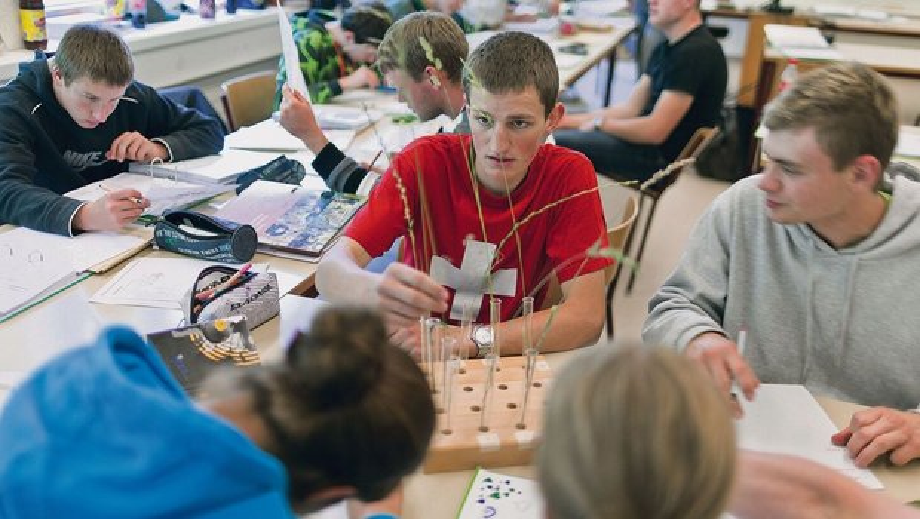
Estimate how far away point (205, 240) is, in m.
1.870
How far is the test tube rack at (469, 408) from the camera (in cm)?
122.6
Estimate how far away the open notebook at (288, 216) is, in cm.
209.4
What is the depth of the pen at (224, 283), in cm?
157.9
